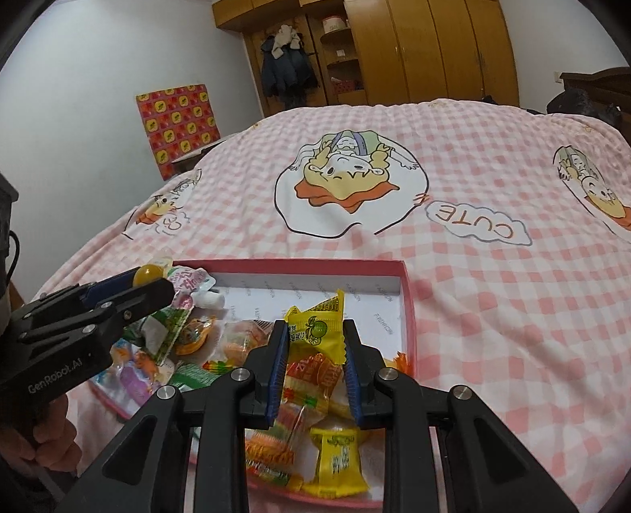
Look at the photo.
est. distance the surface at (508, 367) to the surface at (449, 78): 2.59 m
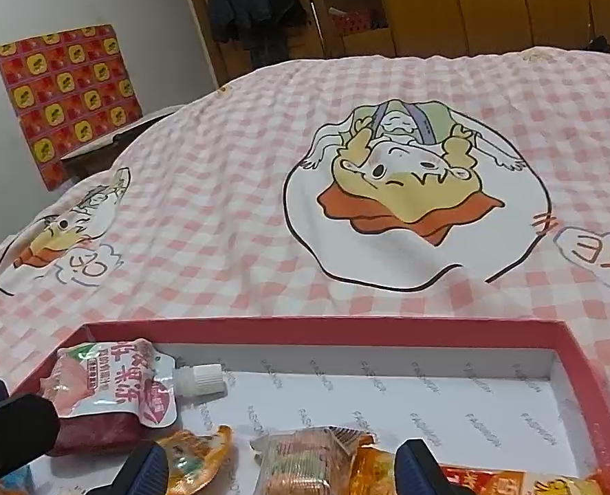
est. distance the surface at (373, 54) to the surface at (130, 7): 1.56 m
